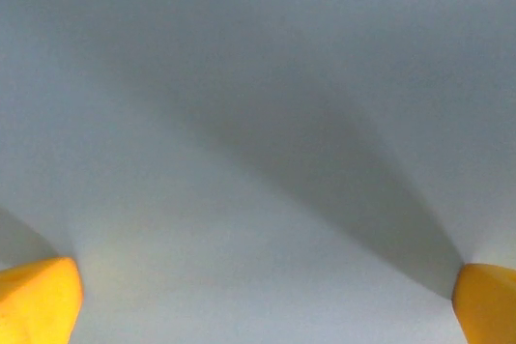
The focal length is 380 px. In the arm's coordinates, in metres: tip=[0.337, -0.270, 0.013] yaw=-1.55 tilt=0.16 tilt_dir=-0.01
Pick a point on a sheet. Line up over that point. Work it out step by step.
Sheet: at (272, 99)
Where the gripper would land: (268, 279)
Gap right in the image ≈ 0.001 m
Gap up in the image ≈ 0.045 m
Image right, in the arm's axes = (cos(yaw), sin(yaw)) = (cos(-1.55), sin(-1.55)) = (0.021, -1.000)
Image up, in the arm's axes = (-sin(yaw), cos(yaw)) = (1.000, 0.021)
Move = gap right × image right + gap up × image up = 0.001 × (0.021, -1.000) + 0.045 × (1.000, 0.021) = (0.045, 0.000) m
New position = tip + move = (0.337, -0.270) + (0.045, 0.000) = (0.382, -0.270) m
Distance to move = √(0.045² + 0.000²) = 0.045 m
Lined up before moving (within 0.02 m)? 0.045 ≥ 0.02, so no
